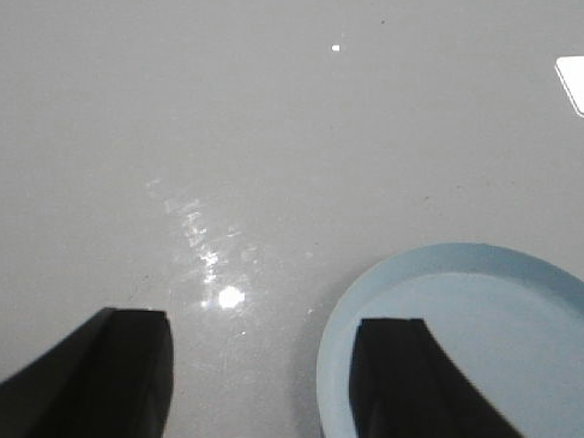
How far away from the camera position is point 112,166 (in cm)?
43.1

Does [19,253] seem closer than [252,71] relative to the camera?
Yes

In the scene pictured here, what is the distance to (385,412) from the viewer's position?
0.09 meters

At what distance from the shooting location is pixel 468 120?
46.1 cm

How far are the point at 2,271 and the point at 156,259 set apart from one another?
0.324 ft

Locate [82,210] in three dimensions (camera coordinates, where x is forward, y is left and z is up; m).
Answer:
(0.406, 0.147, 0.006)

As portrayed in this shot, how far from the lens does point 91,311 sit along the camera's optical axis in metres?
0.36

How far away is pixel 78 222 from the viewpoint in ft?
1.31

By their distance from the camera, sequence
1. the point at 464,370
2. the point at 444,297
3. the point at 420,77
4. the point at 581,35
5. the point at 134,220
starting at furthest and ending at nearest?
1. the point at 581,35
2. the point at 420,77
3. the point at 134,220
4. the point at 444,297
5. the point at 464,370

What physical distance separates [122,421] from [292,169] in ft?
1.16

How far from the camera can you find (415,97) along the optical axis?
18.78 inches

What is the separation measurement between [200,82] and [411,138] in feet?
0.59

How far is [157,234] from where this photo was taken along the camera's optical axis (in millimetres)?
394

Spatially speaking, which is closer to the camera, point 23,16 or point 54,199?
point 54,199

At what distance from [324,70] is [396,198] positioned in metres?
0.15

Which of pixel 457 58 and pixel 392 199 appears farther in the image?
pixel 457 58

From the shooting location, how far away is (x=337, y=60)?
50.5cm

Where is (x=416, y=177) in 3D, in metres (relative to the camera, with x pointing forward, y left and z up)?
(0.427, -0.089, 0.030)

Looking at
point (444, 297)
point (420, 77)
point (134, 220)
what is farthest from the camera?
point (420, 77)

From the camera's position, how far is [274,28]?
53.3 centimetres

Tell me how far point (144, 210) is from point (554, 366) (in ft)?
0.90

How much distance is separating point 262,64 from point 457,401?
44.4 centimetres

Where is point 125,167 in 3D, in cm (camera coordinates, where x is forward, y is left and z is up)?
(43.1, 12.3, 3.8)
